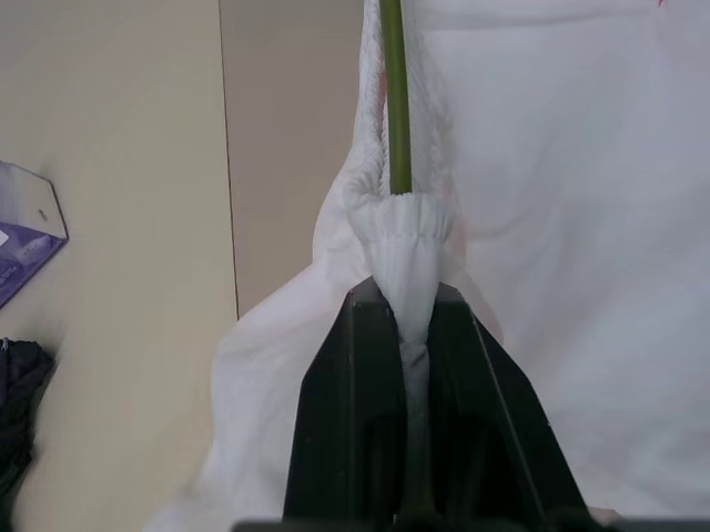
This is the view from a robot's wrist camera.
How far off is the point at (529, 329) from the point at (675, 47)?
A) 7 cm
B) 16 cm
B)
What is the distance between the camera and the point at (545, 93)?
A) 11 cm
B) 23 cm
B)
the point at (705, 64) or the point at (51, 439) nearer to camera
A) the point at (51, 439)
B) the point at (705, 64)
B)
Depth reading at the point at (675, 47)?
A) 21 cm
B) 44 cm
A)
